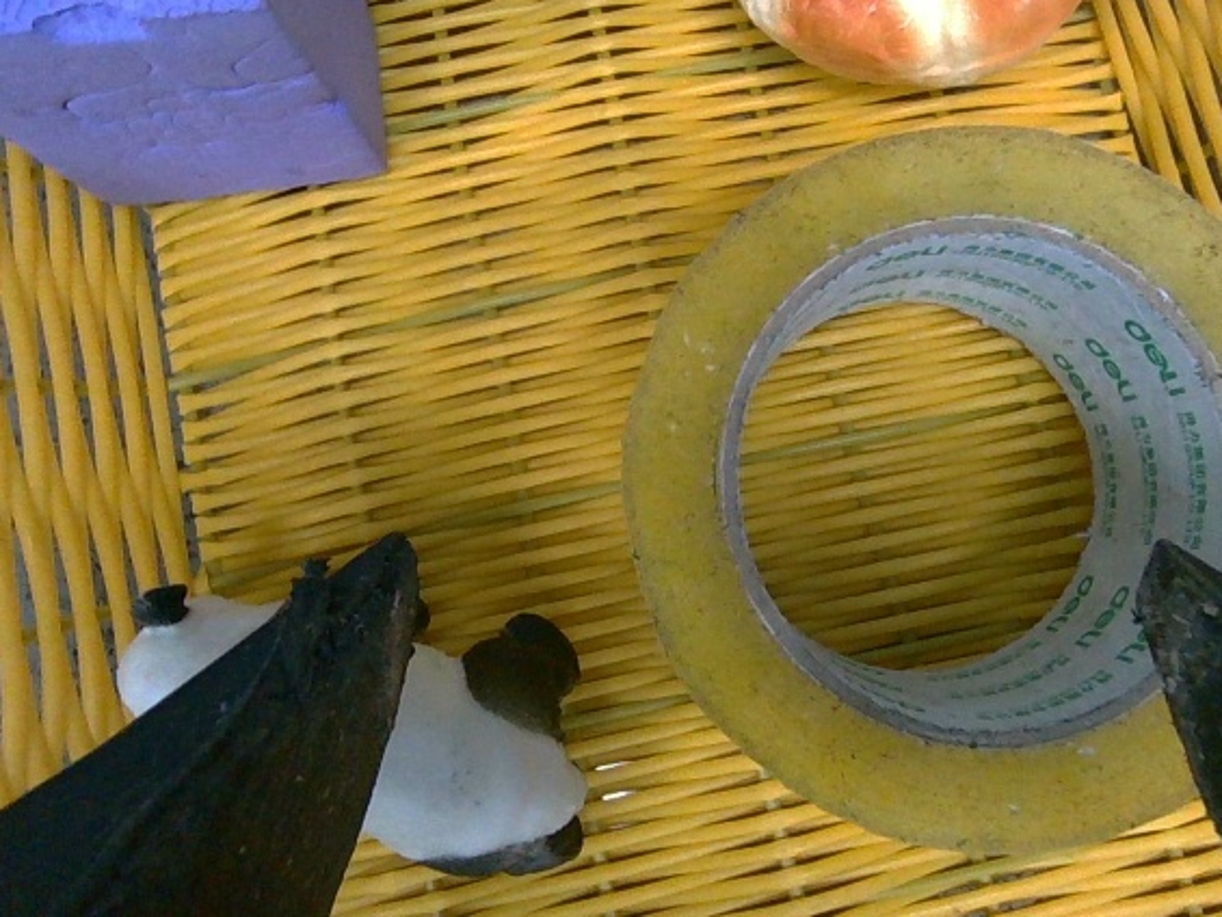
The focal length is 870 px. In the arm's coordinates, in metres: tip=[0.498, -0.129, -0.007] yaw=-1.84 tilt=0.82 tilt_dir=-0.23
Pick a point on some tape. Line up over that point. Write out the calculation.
Tape: pixel (688, 528)
Spot straight below the gripper: (764, 590)
Offset right in the picture ≈ -0.011 m
Offset up in the picture ≈ 0.008 m
Picture right, in the arm's axes = (cos(yaw), sin(yaw)) = (cos(-1.84), sin(-1.84)) = (-0.266, -0.964)
Picture up, in the arm's axes = (-sin(yaw), cos(yaw)) = (0.964, -0.266)
Move = offset right · picture right + offset up · picture up = -0.011 · (-0.266, -0.964) + 0.008 · (0.964, -0.266) = (0.011, 0.008) m
Goal = tip + move = (0.498, -0.129) + (0.011, 0.008) = (0.509, -0.121) m
Distance to move = √(0.011² + 0.008²) = 0.014 m
Lined up already (within 0.02 m)? 0.014 < 0.02, so yes
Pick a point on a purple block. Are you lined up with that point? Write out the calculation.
Purple block: pixel (174, 29)
Spot straight below the gripper: (764, 590)
Offset right in the picture ≈ -0.089 m
Offset up in the picture ≈ 0.078 m
Picture right, in the arm's axes = (cos(yaw), sin(yaw)) = (cos(-1.84), sin(-1.84)) = (-0.266, -0.964)
Picture up, in the arm's axes = (-sin(yaw), cos(yaw)) = (0.964, -0.266)
Move = offset right · picture right + offset up · picture up = -0.089 · (-0.266, -0.964) + 0.078 · (0.964, -0.266) = (0.099, 0.065) m
Goal = tip + move = (0.498, -0.129) + (0.099, 0.065) = (0.597, -0.064) m
Distance to move = √(0.099² + 0.065²) = 0.118 m
Lined up (within 0.02 m)? 0.118 ≥ 0.02, so no
